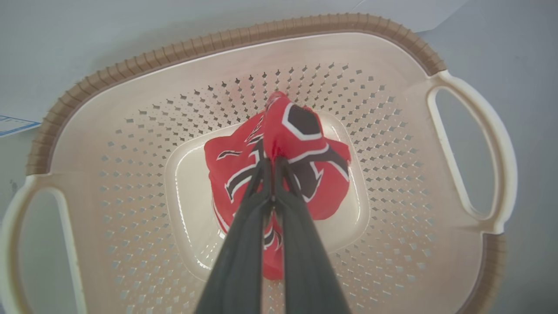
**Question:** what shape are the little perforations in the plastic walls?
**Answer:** small and round

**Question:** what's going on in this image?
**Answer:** A dark gripper is reaching down over a crumpled red, black and white cloth-like item in a pale laundry-style basket with two handles.

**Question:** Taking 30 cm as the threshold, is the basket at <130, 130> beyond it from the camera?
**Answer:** no

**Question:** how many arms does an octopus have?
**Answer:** An octopus has eight arms.

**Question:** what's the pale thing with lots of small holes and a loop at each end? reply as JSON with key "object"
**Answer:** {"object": "basket"}

